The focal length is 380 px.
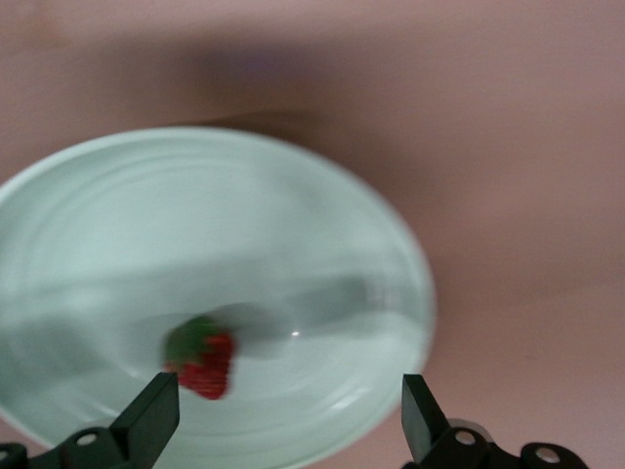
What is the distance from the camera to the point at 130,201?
154 millimetres

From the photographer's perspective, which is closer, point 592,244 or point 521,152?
point 521,152

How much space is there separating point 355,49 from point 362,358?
14.8 cm

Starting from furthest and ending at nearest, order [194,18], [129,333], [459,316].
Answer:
[459,316]
[129,333]
[194,18]

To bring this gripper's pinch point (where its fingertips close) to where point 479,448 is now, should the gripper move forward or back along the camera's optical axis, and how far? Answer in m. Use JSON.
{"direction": "back", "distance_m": 0.065}

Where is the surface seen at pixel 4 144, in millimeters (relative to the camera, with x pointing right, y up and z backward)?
(-118, 36, -143)

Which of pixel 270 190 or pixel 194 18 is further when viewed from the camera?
pixel 270 190

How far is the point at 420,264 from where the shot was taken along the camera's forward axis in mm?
193

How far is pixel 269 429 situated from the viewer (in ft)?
0.719

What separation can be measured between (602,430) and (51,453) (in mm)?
347

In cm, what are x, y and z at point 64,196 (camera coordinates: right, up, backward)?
(-9.7, 1.6, -14.5)

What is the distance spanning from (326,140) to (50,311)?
0.476 ft

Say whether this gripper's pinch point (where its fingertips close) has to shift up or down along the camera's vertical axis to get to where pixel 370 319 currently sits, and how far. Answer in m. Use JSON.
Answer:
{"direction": "up", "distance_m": 0.022}

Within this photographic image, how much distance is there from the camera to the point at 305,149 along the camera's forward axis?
15.8 centimetres

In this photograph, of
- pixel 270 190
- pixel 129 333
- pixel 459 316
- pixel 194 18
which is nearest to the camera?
pixel 194 18

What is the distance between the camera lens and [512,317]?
0.217 meters

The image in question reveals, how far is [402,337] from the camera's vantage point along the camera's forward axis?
187mm

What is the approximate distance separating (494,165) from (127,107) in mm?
156

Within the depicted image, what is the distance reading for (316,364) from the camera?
20.8 cm

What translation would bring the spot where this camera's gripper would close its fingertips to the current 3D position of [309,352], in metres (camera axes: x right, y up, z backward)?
(0.007, 0.001, -0.039)

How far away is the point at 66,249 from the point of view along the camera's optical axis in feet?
0.523

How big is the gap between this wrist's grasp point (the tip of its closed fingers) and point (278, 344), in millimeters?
37

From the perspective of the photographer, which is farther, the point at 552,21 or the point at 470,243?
the point at 470,243

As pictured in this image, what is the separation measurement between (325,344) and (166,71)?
14.7 cm

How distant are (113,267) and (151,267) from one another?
0.054 feet

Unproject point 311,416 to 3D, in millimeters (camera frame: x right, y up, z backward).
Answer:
(-3, -102, -217)

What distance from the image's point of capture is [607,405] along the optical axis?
0.268 m
